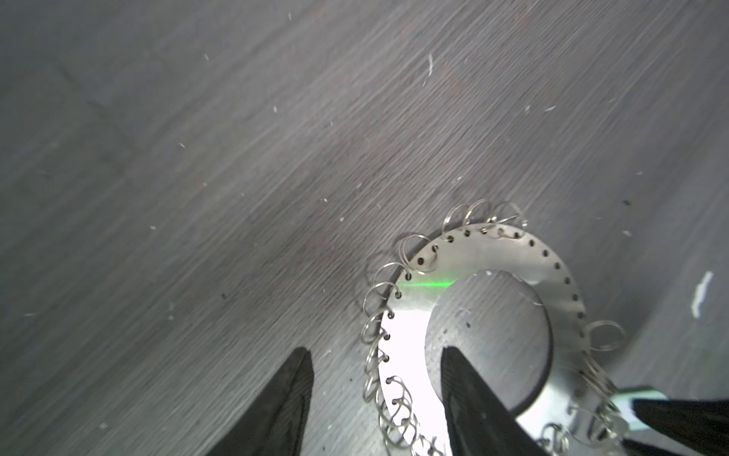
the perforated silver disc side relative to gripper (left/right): right
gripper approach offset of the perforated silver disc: 7.5 cm
